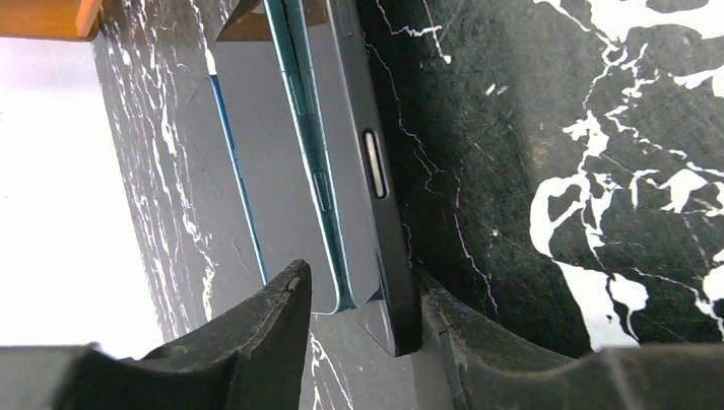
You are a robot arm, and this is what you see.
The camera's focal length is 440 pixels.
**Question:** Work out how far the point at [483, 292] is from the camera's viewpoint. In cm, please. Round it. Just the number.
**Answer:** 13

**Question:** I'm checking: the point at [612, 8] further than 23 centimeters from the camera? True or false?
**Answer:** false

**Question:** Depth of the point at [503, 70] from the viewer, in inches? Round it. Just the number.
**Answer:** 4

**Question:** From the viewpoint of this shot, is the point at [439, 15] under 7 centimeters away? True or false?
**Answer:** false

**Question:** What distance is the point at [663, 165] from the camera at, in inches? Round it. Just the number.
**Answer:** 3

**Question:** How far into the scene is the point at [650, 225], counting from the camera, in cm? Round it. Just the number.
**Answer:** 9

